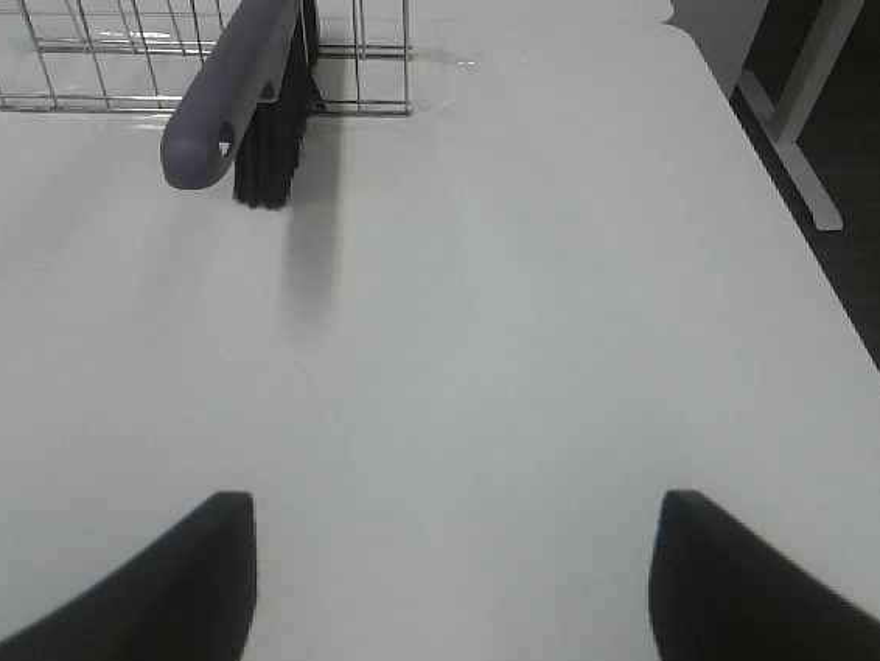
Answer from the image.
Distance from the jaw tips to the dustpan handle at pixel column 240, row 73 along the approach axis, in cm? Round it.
31 centimetres.
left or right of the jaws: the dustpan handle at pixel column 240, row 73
Left.
